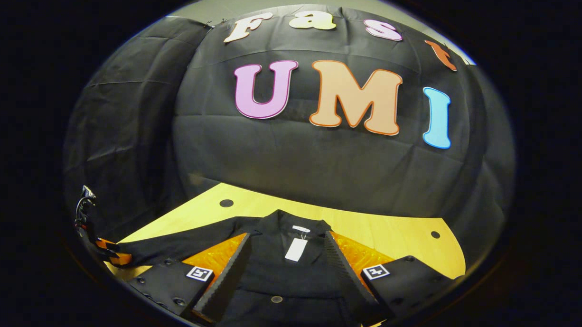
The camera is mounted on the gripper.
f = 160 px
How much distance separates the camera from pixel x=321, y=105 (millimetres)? 540 mm
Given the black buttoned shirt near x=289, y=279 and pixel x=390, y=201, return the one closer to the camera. the black buttoned shirt near x=289, y=279
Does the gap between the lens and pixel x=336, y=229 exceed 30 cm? yes
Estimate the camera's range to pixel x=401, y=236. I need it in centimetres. 37.6 cm
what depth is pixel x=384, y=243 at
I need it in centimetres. 35.4 cm
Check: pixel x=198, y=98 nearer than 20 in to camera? no
